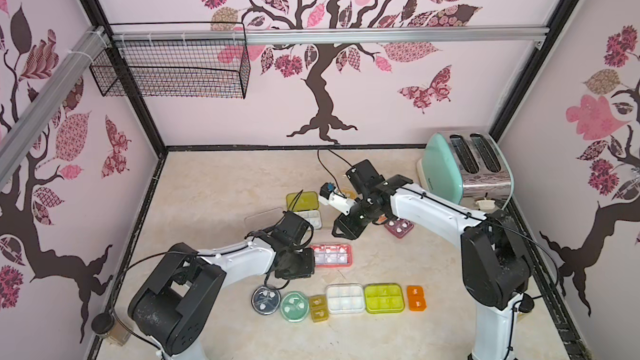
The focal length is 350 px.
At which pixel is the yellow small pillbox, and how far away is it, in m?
(320, 311), 0.845 m
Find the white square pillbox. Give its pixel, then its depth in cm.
(344, 298), 87.9 cm
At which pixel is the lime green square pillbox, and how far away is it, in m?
(379, 298), 0.881 m
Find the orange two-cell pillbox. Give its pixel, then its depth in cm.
(417, 302), 86.4 cm
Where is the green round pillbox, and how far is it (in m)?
(294, 305), 0.864 m
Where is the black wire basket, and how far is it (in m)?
(199, 68), 0.812 m
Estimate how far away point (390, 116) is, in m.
1.20
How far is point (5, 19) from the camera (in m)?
0.64
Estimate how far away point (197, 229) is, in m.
1.02
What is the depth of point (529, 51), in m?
1.02
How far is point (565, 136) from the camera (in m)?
0.88
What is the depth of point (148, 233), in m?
1.01
